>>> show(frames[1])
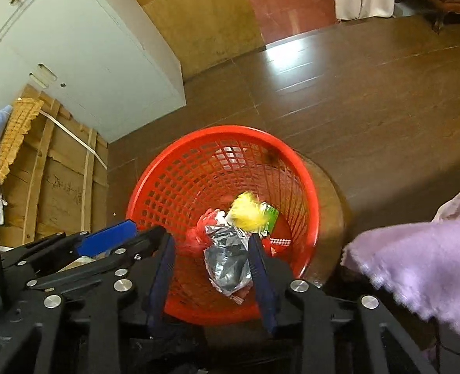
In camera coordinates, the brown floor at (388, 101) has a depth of 82 centimetres.
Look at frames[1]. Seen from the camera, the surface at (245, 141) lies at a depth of 27 centimetres.
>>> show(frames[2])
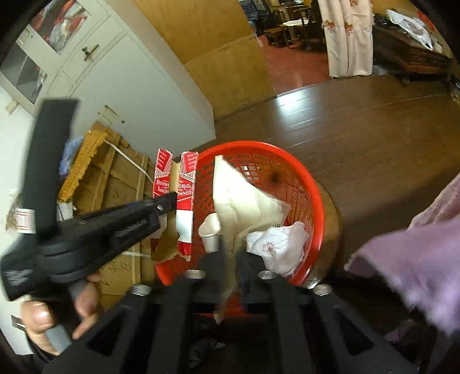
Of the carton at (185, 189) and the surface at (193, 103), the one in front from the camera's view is the carton at (185, 189).
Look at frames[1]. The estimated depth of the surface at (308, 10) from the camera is 132 centimetres.
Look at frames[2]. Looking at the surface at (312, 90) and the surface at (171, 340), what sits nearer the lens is the surface at (171, 340).
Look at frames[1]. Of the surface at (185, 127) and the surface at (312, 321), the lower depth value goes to the surface at (312, 321).
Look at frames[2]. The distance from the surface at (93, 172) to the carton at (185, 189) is 76 centimetres.
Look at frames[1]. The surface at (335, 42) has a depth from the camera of 106 centimetres.
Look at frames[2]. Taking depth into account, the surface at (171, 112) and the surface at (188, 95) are 13 centimetres apart.
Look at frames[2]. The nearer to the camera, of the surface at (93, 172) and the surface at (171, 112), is the surface at (93, 172).
